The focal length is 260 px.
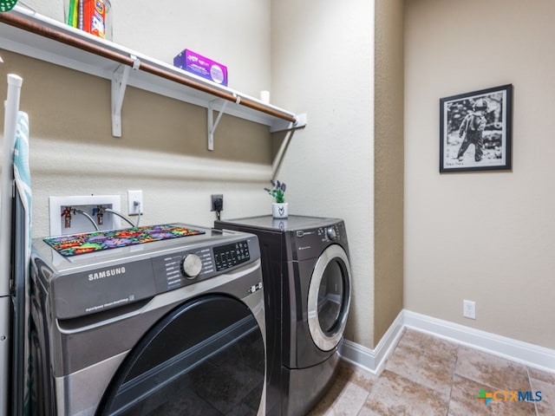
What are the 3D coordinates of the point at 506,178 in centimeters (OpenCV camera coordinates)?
(151, -20, 169)

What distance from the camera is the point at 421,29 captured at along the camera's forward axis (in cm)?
197

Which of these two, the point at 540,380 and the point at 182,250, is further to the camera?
the point at 540,380

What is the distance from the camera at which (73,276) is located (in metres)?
0.52

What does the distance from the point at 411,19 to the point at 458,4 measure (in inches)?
11.9

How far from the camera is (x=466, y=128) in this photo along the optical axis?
1805 mm

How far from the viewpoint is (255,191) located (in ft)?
6.53

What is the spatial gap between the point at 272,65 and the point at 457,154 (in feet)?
5.18

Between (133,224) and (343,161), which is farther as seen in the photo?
(343,161)

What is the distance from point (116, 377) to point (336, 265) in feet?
3.80

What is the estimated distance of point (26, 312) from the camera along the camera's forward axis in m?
0.64

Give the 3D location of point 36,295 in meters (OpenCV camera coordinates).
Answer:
(-0.57, 0.21, 0.60)

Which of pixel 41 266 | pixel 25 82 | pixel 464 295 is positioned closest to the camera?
pixel 41 266

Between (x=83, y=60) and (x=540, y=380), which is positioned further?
(x=540, y=380)

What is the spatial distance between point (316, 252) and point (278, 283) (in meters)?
0.24

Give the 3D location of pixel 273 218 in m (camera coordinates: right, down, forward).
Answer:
(-0.03, 0.07, 1.66)

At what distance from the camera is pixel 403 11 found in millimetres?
2010

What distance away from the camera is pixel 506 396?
136 cm

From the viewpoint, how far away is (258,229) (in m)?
1.29

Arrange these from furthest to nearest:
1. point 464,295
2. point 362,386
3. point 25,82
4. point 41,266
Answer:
point 464,295 > point 362,386 > point 25,82 > point 41,266

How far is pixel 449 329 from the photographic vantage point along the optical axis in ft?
6.22

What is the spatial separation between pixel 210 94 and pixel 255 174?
0.69 m

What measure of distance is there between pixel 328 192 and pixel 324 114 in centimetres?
54
